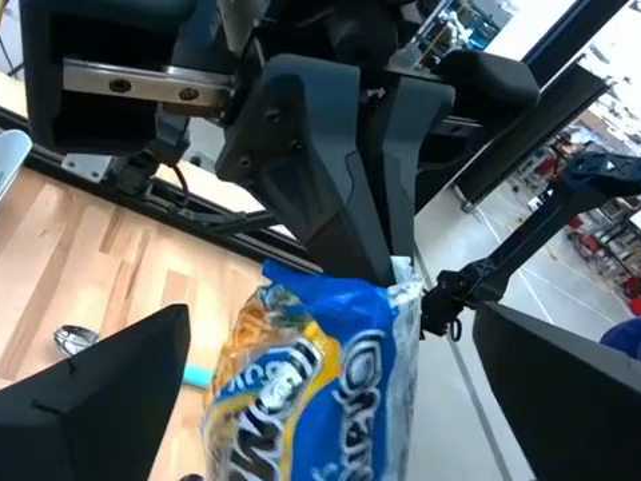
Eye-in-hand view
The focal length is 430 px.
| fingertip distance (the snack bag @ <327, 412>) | 0.023 m |
